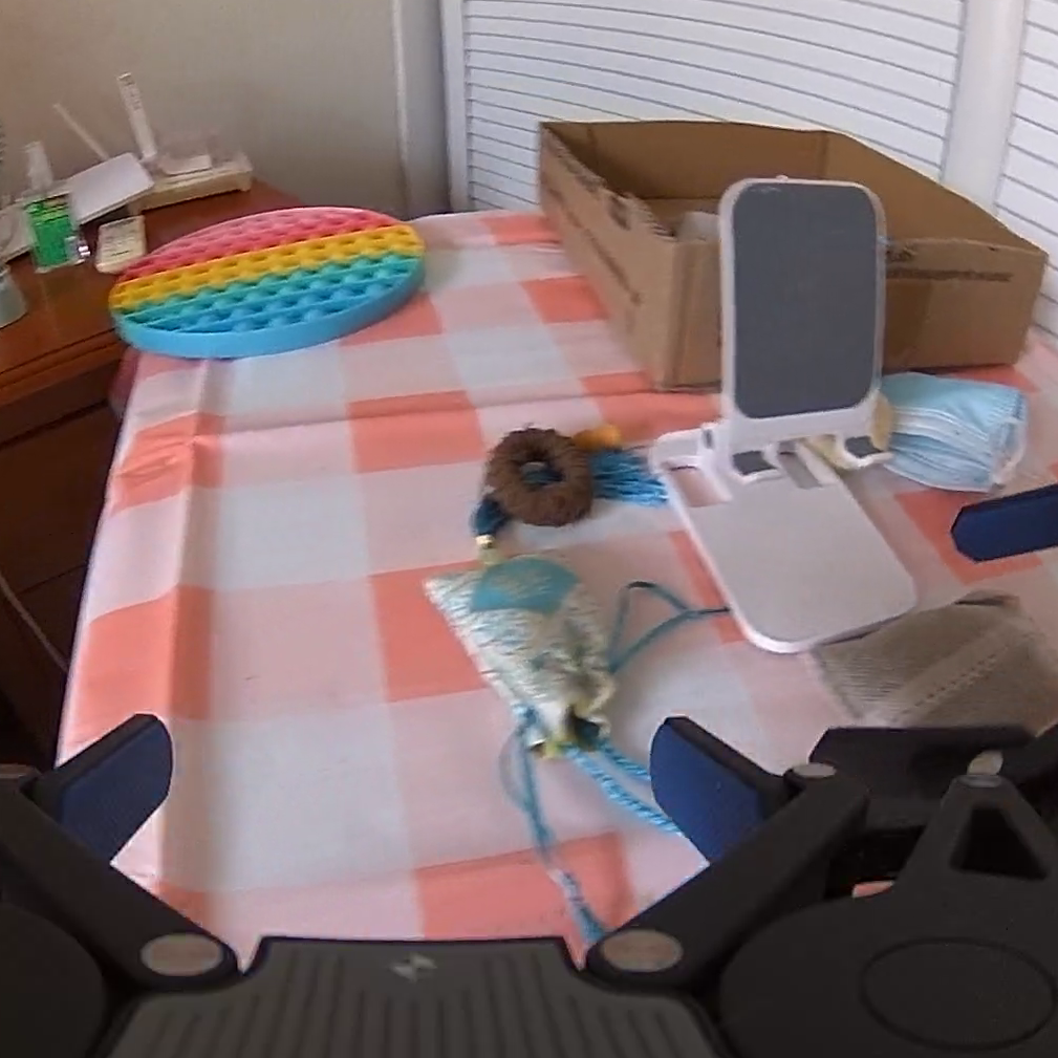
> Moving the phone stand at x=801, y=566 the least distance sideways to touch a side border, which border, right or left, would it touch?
right
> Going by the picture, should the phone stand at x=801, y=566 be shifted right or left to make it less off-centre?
left
